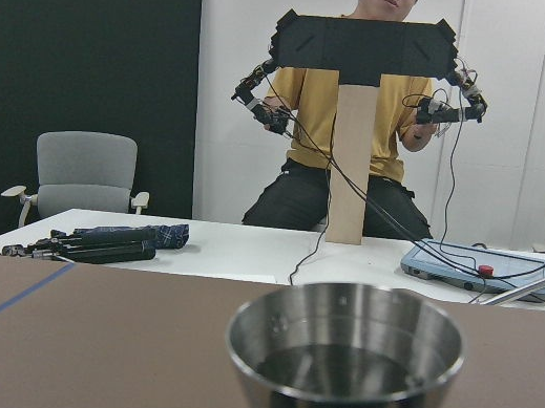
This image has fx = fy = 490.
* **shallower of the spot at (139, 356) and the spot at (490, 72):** spot at (139, 356)
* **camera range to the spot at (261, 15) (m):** 2.38
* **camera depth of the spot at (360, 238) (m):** 1.24
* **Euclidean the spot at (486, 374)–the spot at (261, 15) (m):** 2.22
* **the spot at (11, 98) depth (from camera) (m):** 2.40
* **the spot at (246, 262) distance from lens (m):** 1.05
